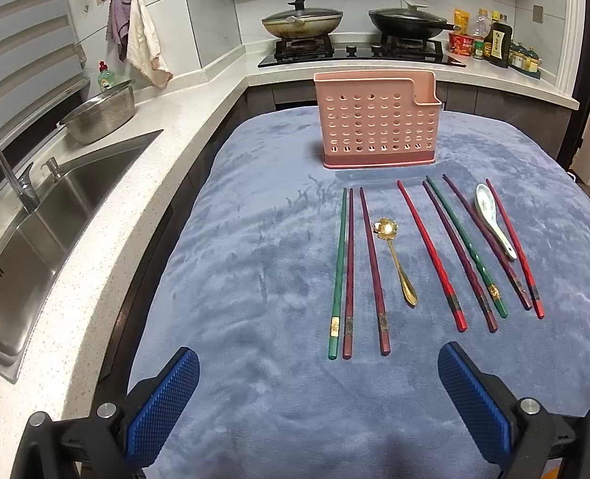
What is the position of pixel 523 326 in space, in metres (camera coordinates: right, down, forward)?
(0.228, 0.084, 0.218)

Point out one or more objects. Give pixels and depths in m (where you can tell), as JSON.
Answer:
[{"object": "blue cloth", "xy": [268, 261], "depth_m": 0.328}, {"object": "pink perforated utensil holder", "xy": [377, 126], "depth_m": 0.393}, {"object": "white ceramic spoon", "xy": [493, 220], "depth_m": 0.317}, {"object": "gold spoon", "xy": [394, 256], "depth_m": 0.309}, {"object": "metal bowl", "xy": [99, 111], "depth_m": 0.627}, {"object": "steel sink", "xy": [45, 219]}]

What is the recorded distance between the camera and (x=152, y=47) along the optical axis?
699mm

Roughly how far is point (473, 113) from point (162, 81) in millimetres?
1102

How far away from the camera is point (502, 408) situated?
5.6cm

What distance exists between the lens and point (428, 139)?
1.332 feet

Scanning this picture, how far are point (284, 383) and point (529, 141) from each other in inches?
27.34

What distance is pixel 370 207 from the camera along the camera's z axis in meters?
0.369

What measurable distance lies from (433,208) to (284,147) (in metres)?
0.292

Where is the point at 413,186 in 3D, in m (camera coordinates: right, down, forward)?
(0.169, -0.078, 0.390)

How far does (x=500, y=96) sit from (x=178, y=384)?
3.899ft

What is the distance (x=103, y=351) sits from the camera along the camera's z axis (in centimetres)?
25.8

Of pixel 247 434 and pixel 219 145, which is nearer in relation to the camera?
pixel 247 434

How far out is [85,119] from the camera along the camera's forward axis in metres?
0.619

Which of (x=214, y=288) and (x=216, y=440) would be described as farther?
(x=214, y=288)

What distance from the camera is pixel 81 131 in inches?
25.38

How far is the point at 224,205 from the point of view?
0.425 m

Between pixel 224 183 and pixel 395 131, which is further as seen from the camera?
pixel 224 183
